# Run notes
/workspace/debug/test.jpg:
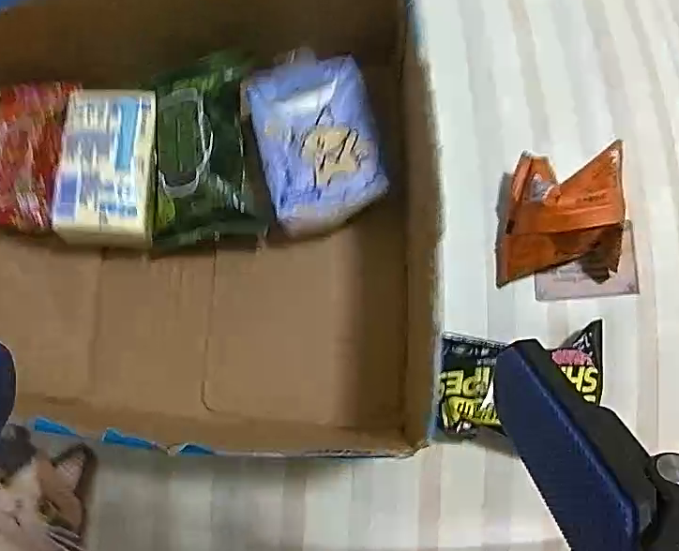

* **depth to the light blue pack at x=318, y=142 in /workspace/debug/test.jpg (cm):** 32.6
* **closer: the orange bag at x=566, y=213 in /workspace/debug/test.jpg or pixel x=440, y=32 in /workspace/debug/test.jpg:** orange bag at x=566, y=213 in /workspace/debug/test.jpg
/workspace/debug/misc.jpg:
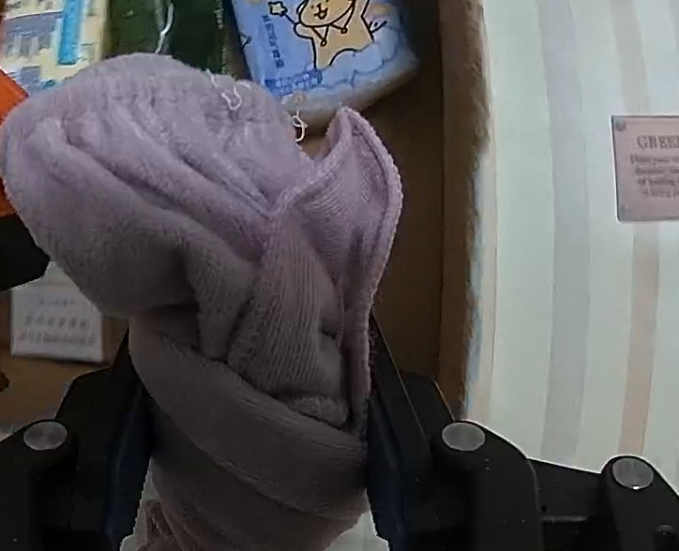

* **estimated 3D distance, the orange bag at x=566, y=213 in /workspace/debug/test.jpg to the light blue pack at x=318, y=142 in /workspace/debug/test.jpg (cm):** 15.1
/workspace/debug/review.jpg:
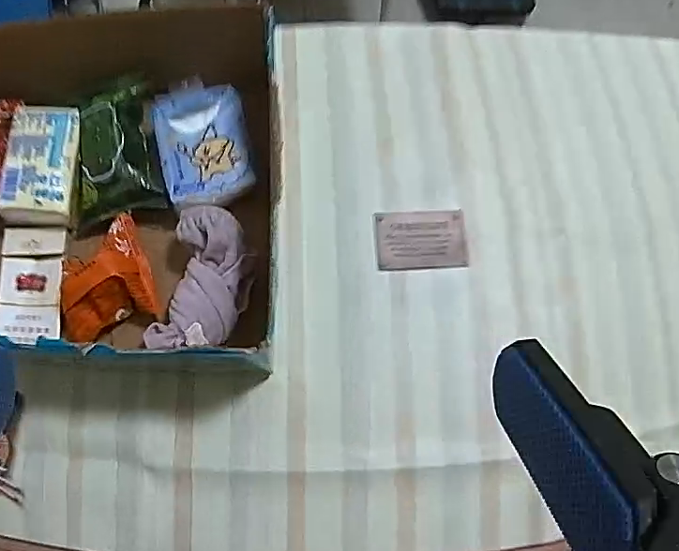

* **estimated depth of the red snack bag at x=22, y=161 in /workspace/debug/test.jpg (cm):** 34.0
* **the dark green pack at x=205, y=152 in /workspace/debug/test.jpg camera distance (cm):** 32.1
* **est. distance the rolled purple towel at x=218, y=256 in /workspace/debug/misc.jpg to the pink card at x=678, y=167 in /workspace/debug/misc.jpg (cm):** 24.0
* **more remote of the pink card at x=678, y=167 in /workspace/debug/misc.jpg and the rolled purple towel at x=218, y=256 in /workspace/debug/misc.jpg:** pink card
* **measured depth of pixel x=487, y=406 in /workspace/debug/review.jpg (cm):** 42.7
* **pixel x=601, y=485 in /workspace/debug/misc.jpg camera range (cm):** 7.6
